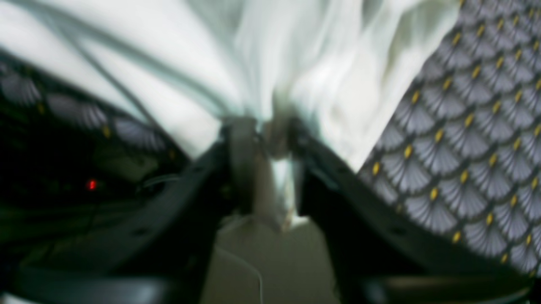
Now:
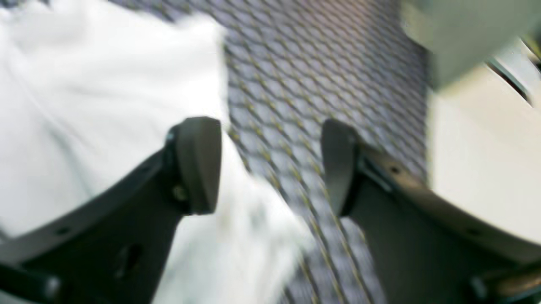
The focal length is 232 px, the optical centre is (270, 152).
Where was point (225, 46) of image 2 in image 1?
out of view
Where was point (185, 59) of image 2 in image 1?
out of view
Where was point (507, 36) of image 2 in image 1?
out of view
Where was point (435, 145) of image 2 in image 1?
out of view
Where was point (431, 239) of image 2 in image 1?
on the gripper
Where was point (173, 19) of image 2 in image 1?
out of view
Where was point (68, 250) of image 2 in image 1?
on the gripper
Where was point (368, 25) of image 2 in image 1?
out of view
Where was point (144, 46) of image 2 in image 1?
out of view
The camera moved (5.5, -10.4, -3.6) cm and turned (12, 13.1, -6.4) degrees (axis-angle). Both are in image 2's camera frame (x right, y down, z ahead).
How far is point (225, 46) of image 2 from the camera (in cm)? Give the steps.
Match in image 1: out of view, so can't triangulate
Estimated depth ≈ 28.1 cm
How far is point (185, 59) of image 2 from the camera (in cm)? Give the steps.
Match in image 1: out of view, so can't triangulate
Estimated depth ≈ 25.6 cm
